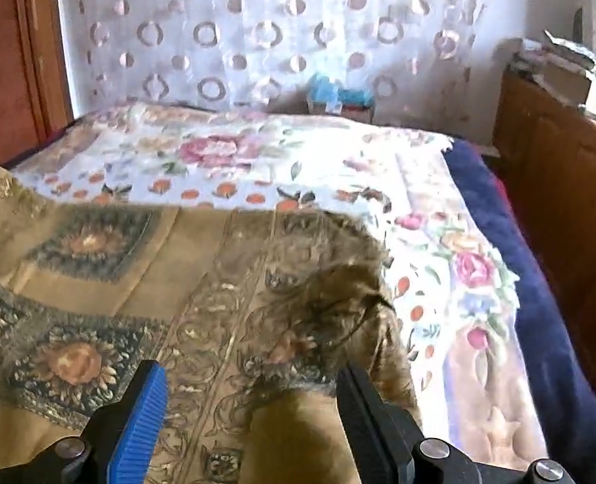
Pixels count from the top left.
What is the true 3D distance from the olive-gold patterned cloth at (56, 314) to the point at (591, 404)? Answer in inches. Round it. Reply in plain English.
The 3D distance between the olive-gold patterned cloth at (56, 314) and the point at (591, 404) comes to 29 inches.
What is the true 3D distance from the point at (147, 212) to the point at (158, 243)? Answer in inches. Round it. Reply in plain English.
The 3D distance between the point at (147, 212) and the point at (158, 243) comes to 2 inches.
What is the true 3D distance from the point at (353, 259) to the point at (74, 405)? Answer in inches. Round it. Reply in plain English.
The 3D distance between the point at (353, 259) and the point at (74, 405) comes to 8 inches.
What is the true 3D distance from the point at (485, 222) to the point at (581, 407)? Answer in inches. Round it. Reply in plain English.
The 3D distance between the point at (485, 222) and the point at (581, 407) comes to 22 inches.
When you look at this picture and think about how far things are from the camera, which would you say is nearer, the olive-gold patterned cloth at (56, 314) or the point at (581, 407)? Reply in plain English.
Looking at the olive-gold patterned cloth at (56, 314) and the point at (581, 407), what sits nearer the lens is the olive-gold patterned cloth at (56, 314).
